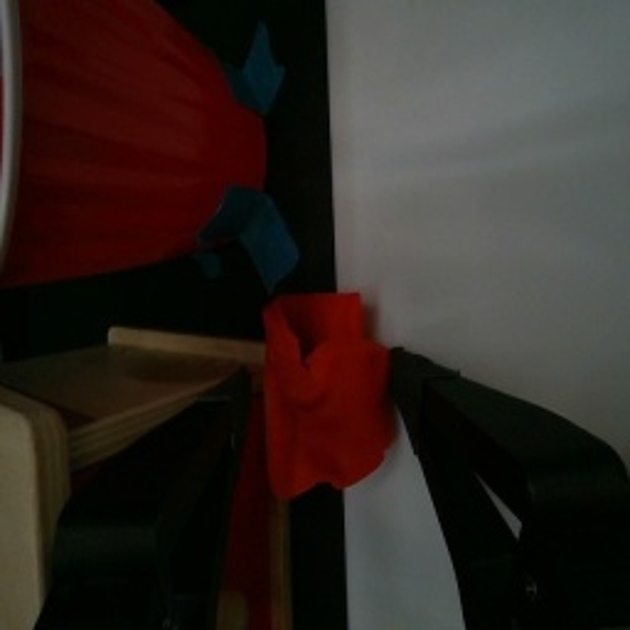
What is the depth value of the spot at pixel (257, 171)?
Depth: 163 mm.
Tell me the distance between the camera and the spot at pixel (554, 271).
Depth: 115 mm.
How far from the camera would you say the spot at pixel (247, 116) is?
158 mm, roughly.
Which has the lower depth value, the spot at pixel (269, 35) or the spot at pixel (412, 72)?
I'd say the spot at pixel (412, 72).
